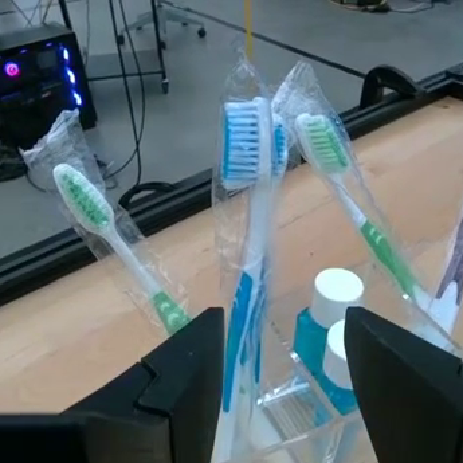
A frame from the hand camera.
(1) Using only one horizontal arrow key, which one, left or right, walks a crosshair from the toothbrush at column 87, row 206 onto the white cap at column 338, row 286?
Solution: right
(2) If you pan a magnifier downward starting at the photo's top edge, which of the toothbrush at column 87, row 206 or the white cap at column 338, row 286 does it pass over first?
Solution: the toothbrush
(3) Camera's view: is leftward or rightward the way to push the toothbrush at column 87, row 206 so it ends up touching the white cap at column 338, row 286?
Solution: rightward
